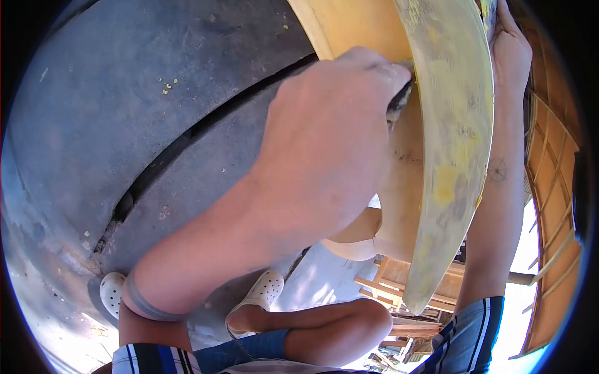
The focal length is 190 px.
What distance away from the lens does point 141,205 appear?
0.309m

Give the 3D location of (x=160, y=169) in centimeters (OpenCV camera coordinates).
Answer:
(-37.1, -6.9, 43.5)

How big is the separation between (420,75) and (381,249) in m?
0.362

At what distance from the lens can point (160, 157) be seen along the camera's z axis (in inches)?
17.33

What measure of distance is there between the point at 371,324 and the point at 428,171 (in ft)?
1.144

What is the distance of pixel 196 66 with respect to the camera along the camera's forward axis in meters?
0.344

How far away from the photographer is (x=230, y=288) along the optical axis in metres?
0.512

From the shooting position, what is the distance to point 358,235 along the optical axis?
0.371 meters

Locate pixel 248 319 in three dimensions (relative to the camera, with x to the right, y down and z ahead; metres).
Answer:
(-0.133, 0.358, 0.458)

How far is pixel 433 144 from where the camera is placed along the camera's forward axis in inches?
4.51

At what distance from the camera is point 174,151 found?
18.37 inches

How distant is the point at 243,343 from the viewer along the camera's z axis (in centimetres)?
34.4

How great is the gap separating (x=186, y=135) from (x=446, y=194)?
61.0 cm

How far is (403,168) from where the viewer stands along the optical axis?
0.200 metres

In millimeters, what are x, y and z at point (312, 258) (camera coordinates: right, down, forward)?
(79, 285, 828)
